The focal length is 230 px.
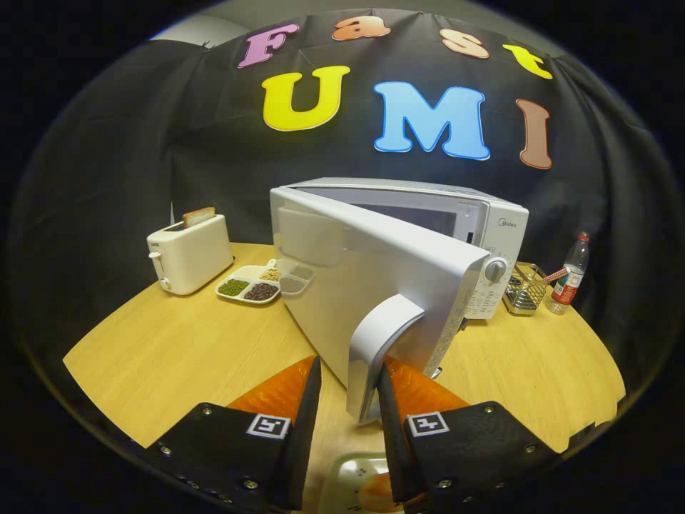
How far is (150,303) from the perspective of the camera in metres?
0.421

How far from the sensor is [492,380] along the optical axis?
0.241 meters

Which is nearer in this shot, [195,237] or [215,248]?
[195,237]

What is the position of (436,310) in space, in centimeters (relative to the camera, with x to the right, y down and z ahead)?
(4.8, 3.2, 11.1)

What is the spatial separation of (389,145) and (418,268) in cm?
65.3

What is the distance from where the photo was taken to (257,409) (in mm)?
76

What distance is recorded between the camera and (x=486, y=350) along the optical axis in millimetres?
301

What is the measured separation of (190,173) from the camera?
0.758 m

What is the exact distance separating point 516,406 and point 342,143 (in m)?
0.833

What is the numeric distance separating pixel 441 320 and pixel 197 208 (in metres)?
1.006

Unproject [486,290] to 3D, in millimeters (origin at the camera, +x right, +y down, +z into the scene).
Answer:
(242, 62, 337)

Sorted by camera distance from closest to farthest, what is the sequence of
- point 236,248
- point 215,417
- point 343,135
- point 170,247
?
point 215,417, point 170,247, point 343,135, point 236,248

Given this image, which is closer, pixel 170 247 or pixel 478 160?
pixel 170 247

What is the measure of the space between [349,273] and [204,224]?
488mm

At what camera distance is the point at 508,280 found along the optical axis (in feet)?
1.054

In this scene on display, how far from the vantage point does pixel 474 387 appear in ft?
0.777

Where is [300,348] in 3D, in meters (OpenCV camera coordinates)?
(-0.066, 0.162, 0.333)

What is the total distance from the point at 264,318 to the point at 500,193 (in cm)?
76.1

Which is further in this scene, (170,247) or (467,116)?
(467,116)

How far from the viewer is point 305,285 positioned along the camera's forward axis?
27.4 centimetres

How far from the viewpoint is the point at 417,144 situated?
0.603m

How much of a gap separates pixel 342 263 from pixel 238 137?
0.808 m

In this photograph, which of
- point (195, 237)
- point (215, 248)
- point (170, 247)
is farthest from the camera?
point (215, 248)
